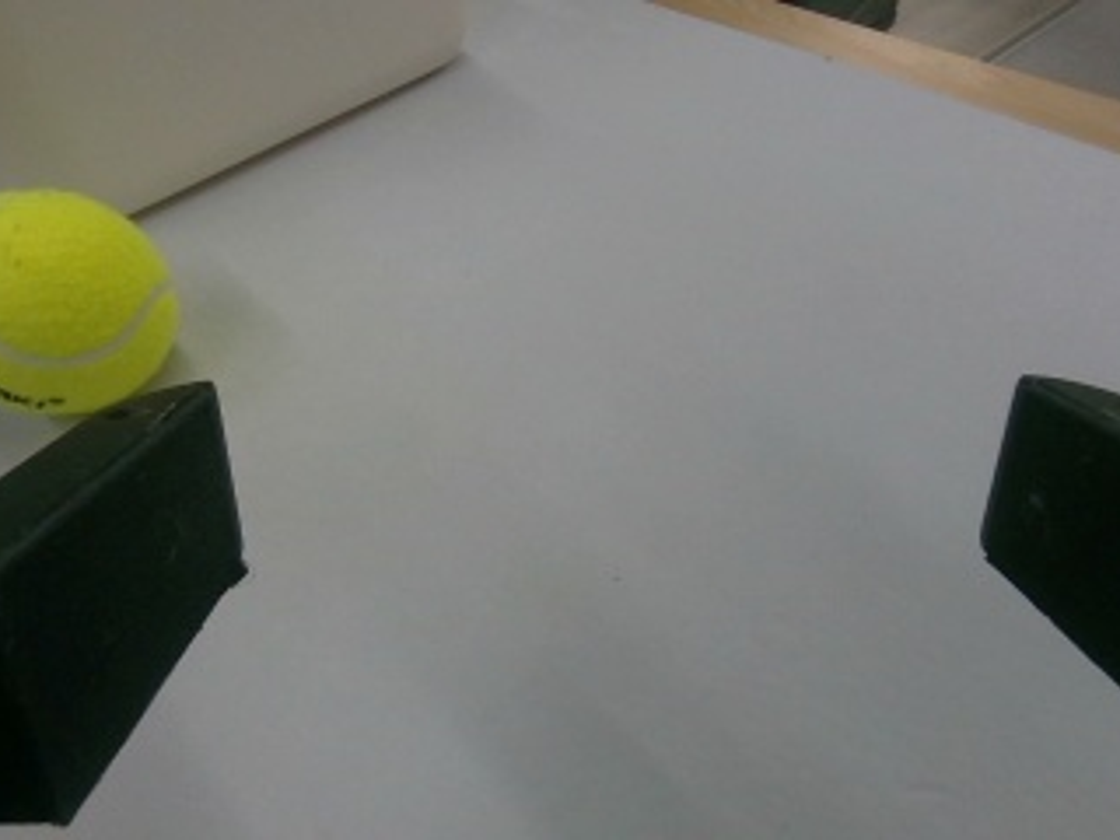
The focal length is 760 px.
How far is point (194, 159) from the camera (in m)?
0.31
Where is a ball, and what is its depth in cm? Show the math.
Position in the image: (43, 292)
Edges: (43, 190), (43, 411)
Size in the image = 411 - 190 = 221 px
Physical size ≈ 6.2 cm
Distance = focal length * physical size / size in the image = 760 * 6.2 / 221 = 21.3 cm
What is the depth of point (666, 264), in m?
0.28
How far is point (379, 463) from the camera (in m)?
0.23
